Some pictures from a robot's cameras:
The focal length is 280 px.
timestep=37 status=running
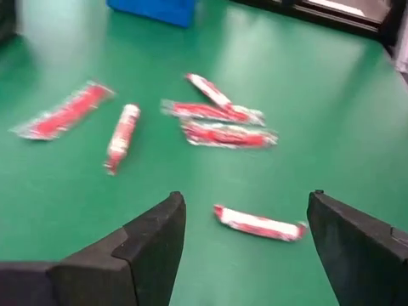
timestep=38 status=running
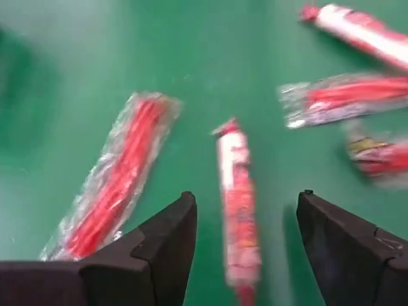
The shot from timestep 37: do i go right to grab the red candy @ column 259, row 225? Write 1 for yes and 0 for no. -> 1
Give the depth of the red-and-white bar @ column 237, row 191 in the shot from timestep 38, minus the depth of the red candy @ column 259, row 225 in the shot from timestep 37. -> -4.2 inches
